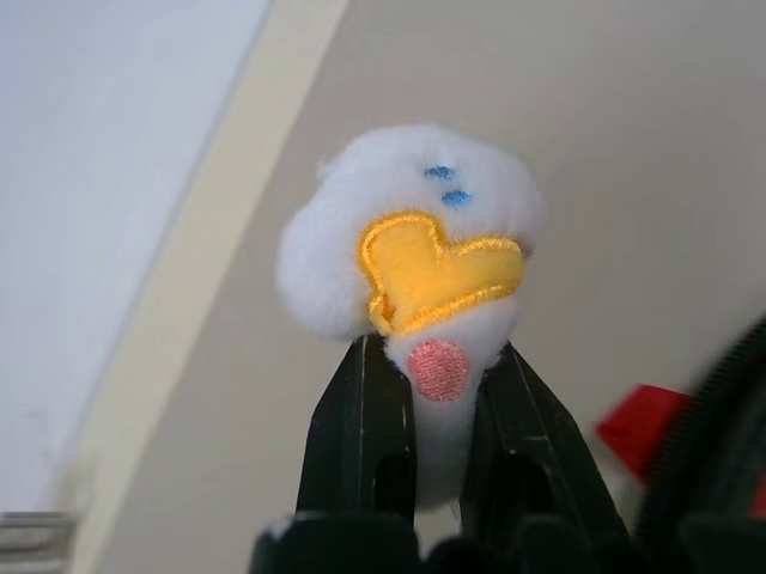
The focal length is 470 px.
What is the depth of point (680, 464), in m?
0.119
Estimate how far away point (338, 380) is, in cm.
7.3
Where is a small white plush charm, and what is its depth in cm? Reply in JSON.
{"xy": [408, 248], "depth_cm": 7.7}
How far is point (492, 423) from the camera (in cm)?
6.3
